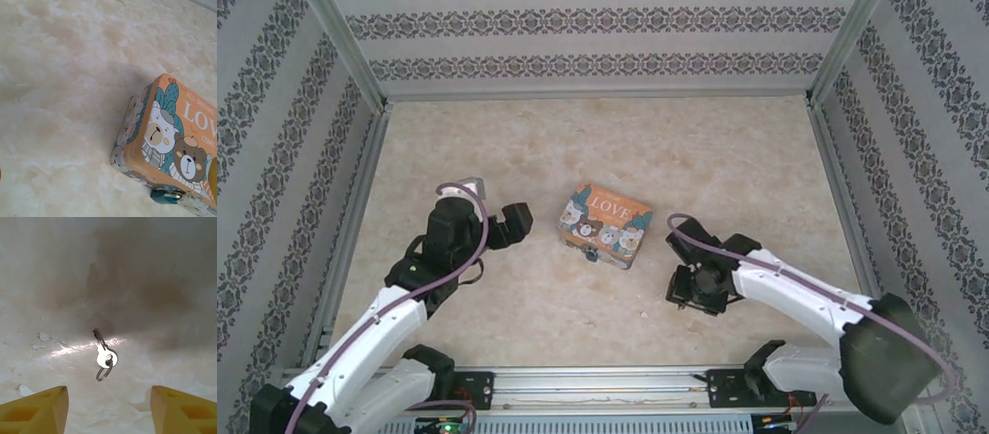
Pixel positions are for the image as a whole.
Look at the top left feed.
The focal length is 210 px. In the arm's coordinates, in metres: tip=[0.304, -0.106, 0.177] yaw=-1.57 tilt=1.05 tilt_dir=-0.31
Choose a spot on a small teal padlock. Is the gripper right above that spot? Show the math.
Small teal padlock: at (166, 195)
Where the gripper would land: (30, 190)
Offset right in the picture ≈ 0.159 m
Offset up in the picture ≈ -0.001 m
Picture right, in the arm's axes = (cos(yaw), sin(yaw)) = (cos(-1.57), sin(-1.57)) = (0.001, -1.000)
Picture up, in the arm's axes = (-sin(yaw), cos(yaw)) = (1.000, 0.001)
Move = offset right · picture right + offset up · picture up = 0.159 · (0.001, -1.000) + (-0.001) · (1.000, 0.001) = (-0.001, -0.159) m
New position = tip + move = (0.304, -0.106) + (-0.001, -0.159) = (0.303, -0.265) m
Length of the move = √((-0.001)² + (-0.159)²) = 0.159 m
Lined up (within 0.02 m)? 0.159 ≥ 0.02, so no
